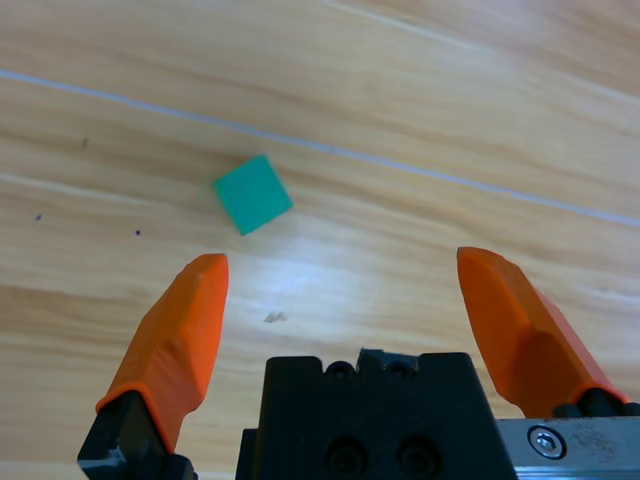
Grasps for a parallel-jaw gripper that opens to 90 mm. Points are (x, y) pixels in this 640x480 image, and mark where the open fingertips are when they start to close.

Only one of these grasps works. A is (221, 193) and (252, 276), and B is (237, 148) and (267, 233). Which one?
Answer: B

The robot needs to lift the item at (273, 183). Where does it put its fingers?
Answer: [[215, 215], [290, 171]]

